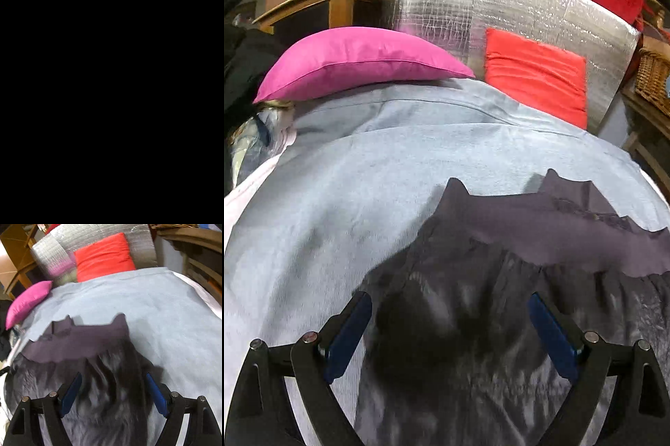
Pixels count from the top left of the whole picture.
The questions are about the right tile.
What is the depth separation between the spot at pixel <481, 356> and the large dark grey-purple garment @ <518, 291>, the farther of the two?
About 1.2 inches.
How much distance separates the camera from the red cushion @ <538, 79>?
About 20.9 inches.
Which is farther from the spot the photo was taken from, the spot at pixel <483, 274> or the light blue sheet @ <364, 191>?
The light blue sheet @ <364, 191>.
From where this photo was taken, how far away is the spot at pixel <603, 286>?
About 5.9 inches.
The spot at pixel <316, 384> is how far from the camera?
About 1.6 inches.
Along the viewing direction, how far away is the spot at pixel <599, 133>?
About 31.4 inches.
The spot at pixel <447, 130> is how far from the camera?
About 14.4 inches.
